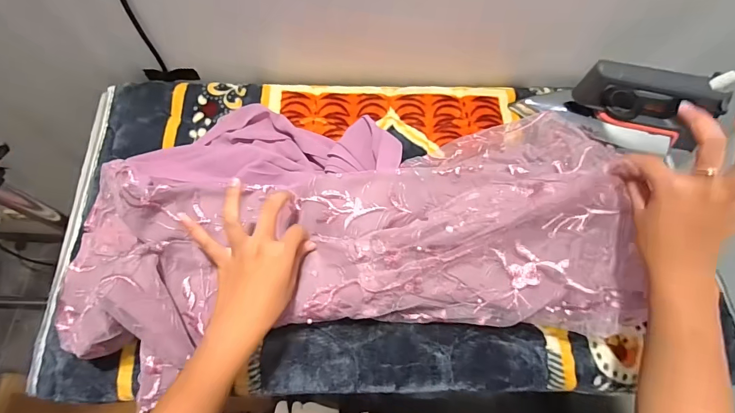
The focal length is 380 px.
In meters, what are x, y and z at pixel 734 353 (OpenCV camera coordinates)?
(0.410, 0.165, 0.446)

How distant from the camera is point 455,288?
1.309 ft

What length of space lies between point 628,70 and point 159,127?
59.2 cm

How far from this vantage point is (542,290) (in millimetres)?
399

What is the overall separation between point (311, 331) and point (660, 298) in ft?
1.091

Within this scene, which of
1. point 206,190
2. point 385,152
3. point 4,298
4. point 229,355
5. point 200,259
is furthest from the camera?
point 4,298

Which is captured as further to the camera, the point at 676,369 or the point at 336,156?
the point at 336,156

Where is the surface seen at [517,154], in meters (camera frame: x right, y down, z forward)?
(0.183, -0.064, 0.479)

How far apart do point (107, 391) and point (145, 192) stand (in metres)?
0.218

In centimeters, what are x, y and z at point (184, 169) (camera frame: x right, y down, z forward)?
(-22.7, -4.6, 45.4)

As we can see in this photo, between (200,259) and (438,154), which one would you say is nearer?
(200,259)

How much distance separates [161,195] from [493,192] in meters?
0.355

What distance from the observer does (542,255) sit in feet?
1.405

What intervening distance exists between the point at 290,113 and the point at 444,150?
21.8cm

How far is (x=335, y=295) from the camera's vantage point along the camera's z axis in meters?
0.393

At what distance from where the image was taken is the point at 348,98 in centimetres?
54.2

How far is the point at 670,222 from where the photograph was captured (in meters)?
0.340

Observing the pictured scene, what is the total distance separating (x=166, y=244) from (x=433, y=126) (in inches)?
14.60

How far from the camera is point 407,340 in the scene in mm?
424

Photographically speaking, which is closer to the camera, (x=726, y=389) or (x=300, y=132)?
(x=726, y=389)

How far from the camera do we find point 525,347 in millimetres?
433

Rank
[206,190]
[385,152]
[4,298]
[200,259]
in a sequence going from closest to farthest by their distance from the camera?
1. [200,259]
2. [206,190]
3. [385,152]
4. [4,298]

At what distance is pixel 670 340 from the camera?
0.331 m
